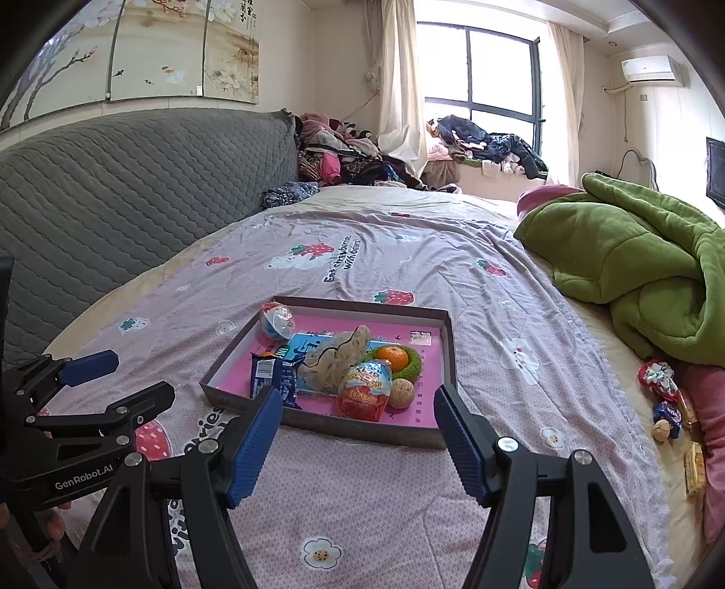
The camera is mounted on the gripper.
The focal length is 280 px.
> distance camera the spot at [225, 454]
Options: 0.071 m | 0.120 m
0.071 m
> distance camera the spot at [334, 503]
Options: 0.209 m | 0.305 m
0.209 m
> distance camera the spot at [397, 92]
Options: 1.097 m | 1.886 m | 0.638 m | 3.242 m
1.886 m
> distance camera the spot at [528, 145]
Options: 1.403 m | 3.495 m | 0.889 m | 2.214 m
2.214 m
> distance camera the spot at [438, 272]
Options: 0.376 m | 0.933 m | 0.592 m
0.592 m
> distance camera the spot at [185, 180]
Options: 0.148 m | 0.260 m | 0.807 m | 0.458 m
0.807 m
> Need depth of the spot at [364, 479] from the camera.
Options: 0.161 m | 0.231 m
0.231 m
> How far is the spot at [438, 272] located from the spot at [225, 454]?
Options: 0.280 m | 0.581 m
0.581 m
